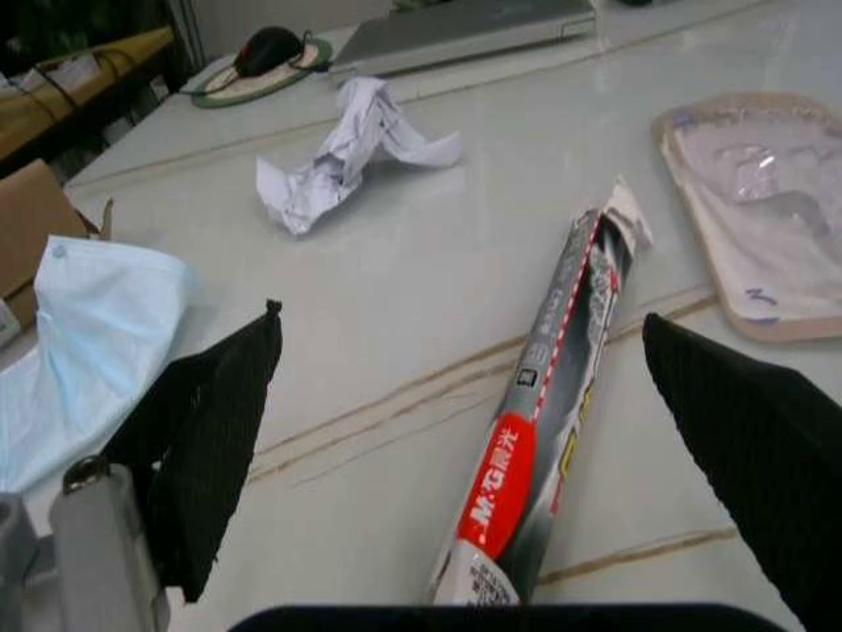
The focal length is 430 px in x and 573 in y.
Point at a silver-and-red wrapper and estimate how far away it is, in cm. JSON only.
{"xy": [546, 421], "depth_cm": 15.0}
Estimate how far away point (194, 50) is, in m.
2.186
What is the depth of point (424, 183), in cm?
32.8
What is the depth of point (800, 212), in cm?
22.1
